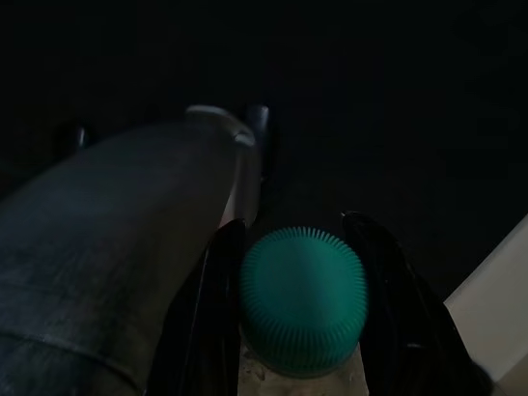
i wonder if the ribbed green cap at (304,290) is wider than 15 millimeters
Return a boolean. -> True
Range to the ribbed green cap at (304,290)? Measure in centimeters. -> 7.8 centimeters
